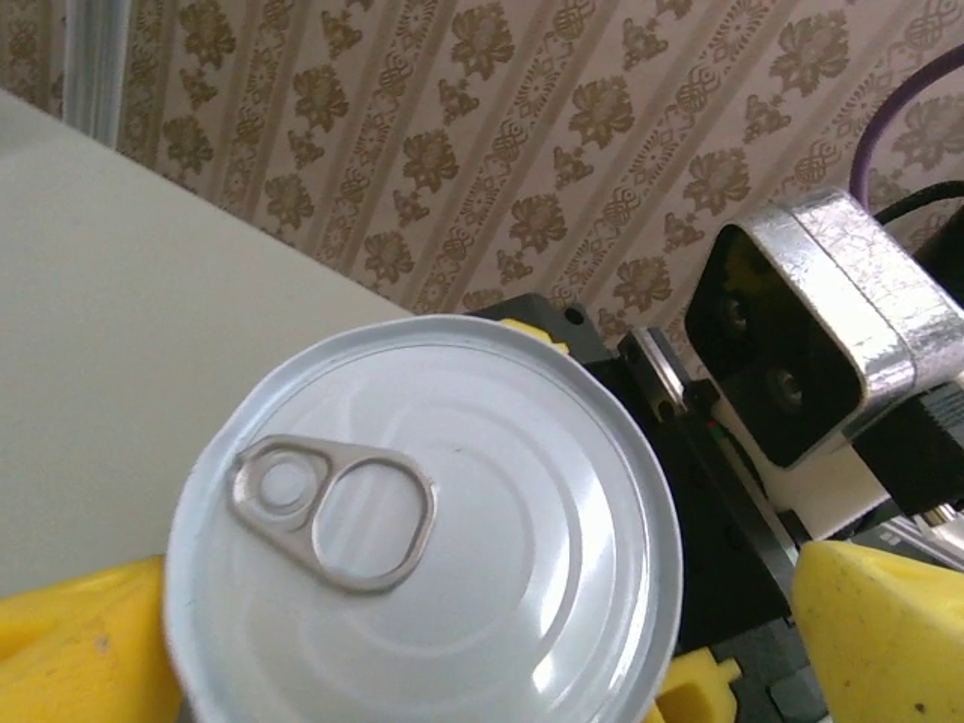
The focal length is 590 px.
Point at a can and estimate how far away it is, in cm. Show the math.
Position in the image: (427, 530)
Endpoints: (175, 519), (675, 519)
Size in pixels = 675 - 175 = 500 px
Real size: about 7.5 cm
Distance from the camera = focal length * real size / size in pixels = 590 * 7.5 / 500 = 8.8 cm
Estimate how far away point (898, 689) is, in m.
0.070
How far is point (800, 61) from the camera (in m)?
0.540
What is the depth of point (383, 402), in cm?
9.5
